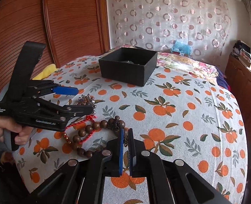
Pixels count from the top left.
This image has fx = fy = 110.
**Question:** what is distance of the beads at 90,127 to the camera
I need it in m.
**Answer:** 0.171

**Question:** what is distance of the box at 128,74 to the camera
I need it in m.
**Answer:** 0.253

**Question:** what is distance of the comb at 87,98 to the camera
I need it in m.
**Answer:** 0.217

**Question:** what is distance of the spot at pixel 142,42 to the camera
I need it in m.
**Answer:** 1.921

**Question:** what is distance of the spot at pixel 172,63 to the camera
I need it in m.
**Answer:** 1.057

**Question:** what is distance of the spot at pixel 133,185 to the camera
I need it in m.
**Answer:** 0.110

